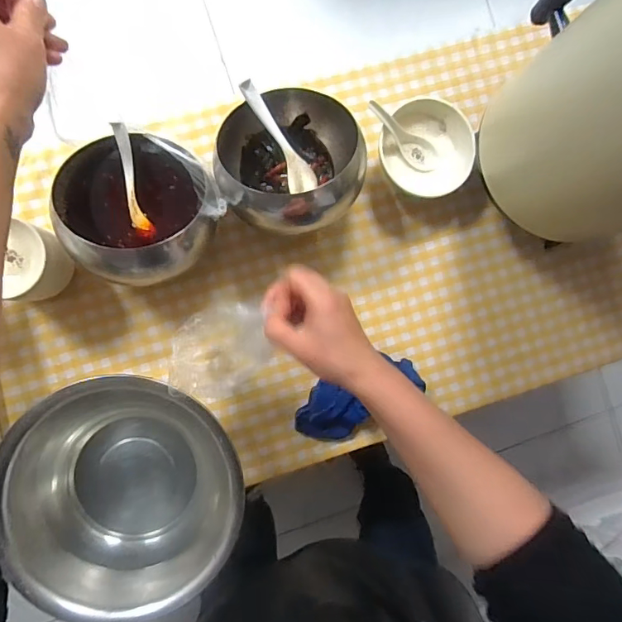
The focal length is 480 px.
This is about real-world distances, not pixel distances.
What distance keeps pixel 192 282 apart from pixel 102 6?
1.19m

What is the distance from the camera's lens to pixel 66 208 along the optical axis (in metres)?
0.56

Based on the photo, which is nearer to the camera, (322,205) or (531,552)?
(531,552)

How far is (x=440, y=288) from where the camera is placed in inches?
26.04

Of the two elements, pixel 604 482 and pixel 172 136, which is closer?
pixel 172 136

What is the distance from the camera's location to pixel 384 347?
65.6 cm

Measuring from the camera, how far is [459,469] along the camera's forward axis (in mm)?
416

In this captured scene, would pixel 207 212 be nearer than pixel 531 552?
No

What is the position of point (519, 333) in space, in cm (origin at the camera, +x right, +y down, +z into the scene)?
(29.6, 3.2, 67.7)

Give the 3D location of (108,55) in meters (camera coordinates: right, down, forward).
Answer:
(-0.585, -0.739, 1.381)

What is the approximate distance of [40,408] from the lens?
1.747 feet

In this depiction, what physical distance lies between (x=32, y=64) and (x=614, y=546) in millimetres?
1482

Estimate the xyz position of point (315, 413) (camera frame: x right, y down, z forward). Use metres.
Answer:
(0.006, 0.132, 0.610)

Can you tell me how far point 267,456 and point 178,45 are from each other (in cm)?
123.6

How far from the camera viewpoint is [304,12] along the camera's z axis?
1.40 m

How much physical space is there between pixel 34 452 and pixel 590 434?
1.60 metres

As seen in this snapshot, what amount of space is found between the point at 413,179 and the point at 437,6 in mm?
1225

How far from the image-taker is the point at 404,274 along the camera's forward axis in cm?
65.4

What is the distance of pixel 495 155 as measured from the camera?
554 mm

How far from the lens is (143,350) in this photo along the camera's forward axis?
0.62 m

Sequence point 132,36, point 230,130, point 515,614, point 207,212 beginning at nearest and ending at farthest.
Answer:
point 515,614
point 207,212
point 230,130
point 132,36

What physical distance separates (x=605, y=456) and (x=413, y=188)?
1.36m

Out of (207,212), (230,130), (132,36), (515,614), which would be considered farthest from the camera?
(132,36)
